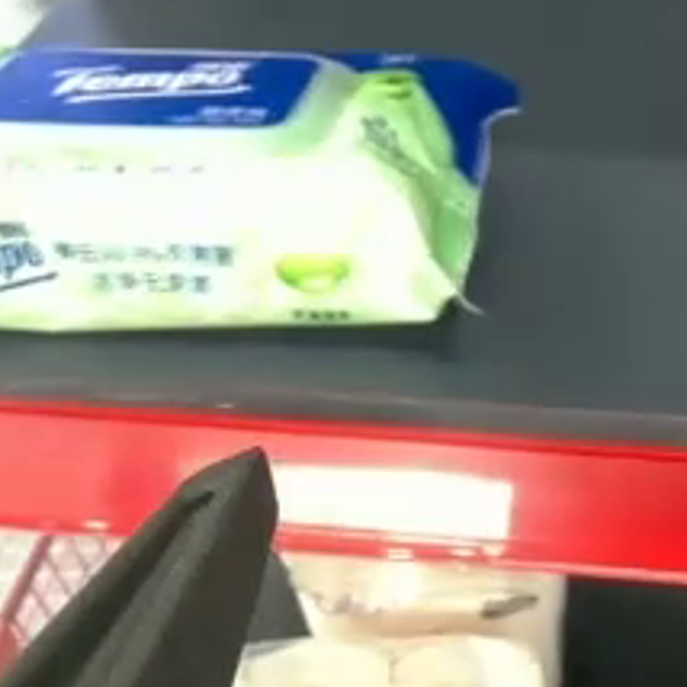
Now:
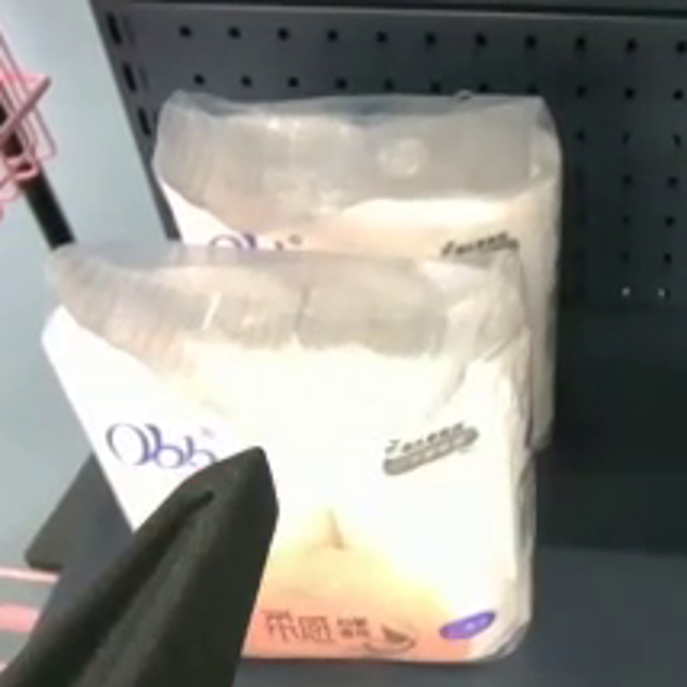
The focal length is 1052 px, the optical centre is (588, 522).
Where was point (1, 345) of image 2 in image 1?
hidden
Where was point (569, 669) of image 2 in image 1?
out of view
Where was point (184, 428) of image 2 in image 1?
out of view
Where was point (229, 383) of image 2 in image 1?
out of view
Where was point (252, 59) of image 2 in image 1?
hidden
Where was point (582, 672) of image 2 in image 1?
out of view
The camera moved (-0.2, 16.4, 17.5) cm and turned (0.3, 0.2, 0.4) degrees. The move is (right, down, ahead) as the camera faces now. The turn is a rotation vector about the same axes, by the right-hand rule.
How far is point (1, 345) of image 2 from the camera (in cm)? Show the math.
Match in image 1: hidden, so can't triangulate
Depth ~ 127.7 cm
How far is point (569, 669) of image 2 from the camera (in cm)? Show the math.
Match in image 1: out of view, so can't triangulate
Depth ~ 45.2 cm
